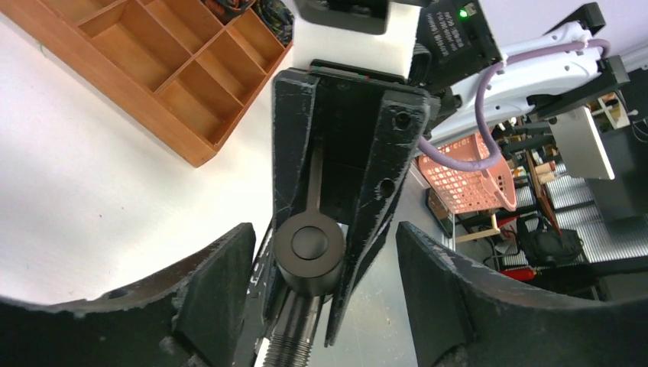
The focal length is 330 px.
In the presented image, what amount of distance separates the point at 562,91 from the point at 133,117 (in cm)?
48.3

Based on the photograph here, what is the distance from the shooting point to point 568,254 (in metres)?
3.44

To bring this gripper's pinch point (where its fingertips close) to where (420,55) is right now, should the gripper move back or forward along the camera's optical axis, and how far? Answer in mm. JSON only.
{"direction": "forward", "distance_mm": 64}

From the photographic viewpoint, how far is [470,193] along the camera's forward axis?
915 mm

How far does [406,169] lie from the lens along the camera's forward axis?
0.508 ft

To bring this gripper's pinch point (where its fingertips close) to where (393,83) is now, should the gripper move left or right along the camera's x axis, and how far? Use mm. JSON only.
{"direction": "right", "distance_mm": 32}

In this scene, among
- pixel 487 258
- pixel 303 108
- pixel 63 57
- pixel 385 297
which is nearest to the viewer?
pixel 303 108

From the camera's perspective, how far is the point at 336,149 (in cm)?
17.6

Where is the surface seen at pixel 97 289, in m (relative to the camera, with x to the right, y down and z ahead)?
(-0.207, 0.093, 0.291)

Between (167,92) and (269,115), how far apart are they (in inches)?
6.62

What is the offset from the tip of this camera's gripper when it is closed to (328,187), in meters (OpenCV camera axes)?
(0.002, -0.017, 0.040)

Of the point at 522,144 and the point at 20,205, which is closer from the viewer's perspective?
the point at 20,205

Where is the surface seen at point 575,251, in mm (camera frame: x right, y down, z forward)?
(2602, 704, 3446)

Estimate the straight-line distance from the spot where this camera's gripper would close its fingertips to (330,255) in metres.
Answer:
0.02

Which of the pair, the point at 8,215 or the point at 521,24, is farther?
the point at 521,24

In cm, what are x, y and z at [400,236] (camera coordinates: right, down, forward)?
(2.9, 2.2, 13.7)

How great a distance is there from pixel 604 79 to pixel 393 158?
0.34 metres

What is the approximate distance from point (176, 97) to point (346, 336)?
1.367 feet

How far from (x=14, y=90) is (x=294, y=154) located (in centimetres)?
30.2

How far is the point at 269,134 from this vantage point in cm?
52.4

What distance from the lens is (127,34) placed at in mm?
385

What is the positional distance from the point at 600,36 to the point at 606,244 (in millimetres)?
3815

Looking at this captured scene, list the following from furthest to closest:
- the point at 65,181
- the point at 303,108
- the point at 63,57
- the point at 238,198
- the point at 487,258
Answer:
the point at 487,258, the point at 238,198, the point at 63,57, the point at 65,181, the point at 303,108

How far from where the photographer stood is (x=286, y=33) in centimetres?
55.0

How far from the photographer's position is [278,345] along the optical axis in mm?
145

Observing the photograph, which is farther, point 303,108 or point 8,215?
point 8,215

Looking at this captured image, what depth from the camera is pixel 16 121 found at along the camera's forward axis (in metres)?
0.28
